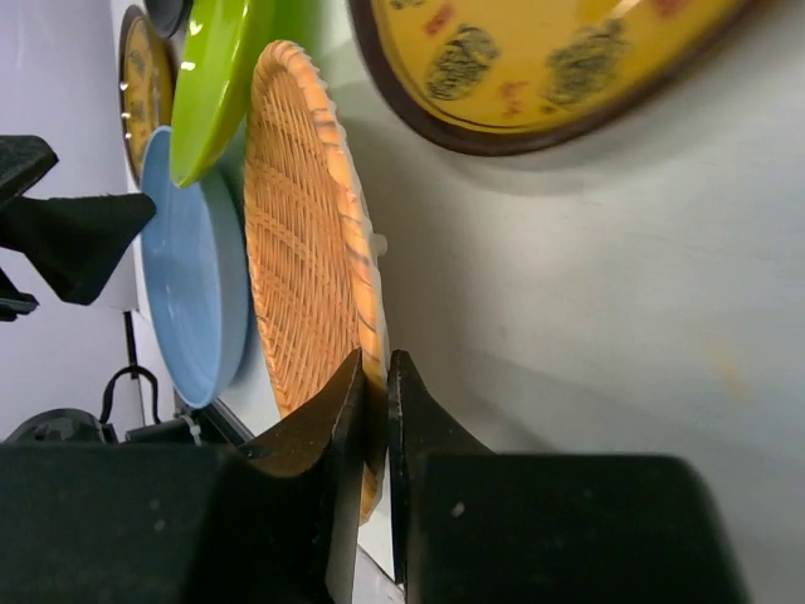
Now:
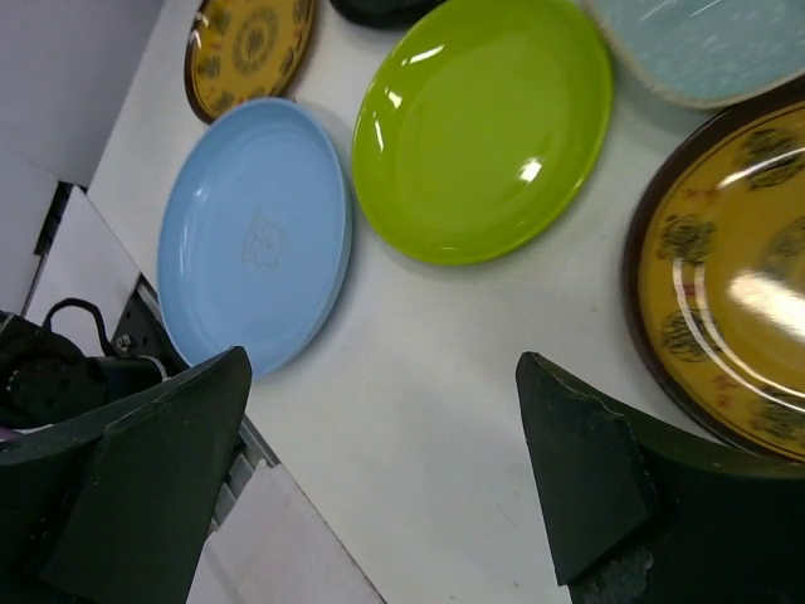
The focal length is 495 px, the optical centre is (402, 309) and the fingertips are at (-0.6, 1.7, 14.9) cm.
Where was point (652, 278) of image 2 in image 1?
[398, 34]
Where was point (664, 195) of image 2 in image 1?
out of view
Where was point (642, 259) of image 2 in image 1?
[378, 23]
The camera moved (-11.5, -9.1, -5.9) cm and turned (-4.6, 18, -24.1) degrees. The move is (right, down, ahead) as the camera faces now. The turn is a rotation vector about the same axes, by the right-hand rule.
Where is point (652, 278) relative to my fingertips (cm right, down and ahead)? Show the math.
Match in image 1: (398, 34)
Lens distortion: small
Without the rotation = (398, 34) rotated by (4.6, -18, 24.1) degrees = (370, -34)
Parallax in y = -34 - 278 = -312 px
Pixels from centre = -34 - 309 = -343 px
Depth = (focal length * move down - pixels from centre * move ahead) / parallax = (495 * (-9.1) - (-343) * (-5.9)) / (-312) = (-4504.5 - 2023.7) / (-312) = -6528.2 / (-312) = 20.9 cm
Right of the camera = (x - centre x) * depth / focal length = (652 - 402) * 20.9 / 495 = 10.6 cm
Down from the camera = (y - centre y) * depth / focal length = (278 - 309) * 20.9 / 495 = -1.3 cm
Offset = (right, down, depth) - fingertips = (10.6, -1.3, 20.9) - (-0.6, 1.7, 14.9) = (11.2, -3.0, 6.0) cm
Is that point where the fingertips would close? no
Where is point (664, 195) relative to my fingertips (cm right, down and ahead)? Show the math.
Match in image 1: out of view, so can't triangulate
Estimated depth ~ 20.6 cm
Right of the camera = (x - centre x) * depth / focal length = (664 - 402) * 20.6 / 495 = 10.9 cm
Down from the camera = (y - centre y) * depth / focal length = (195 - 309) * 20.6 / 495 = -4.7 cm
Offset = (right, down, depth) - fingertips = (10.9, -4.7, 20.6) - (-0.6, 1.7, 14.9) = (11.5, -6.4, 5.7) cm
Is that point where the fingertips would close? no
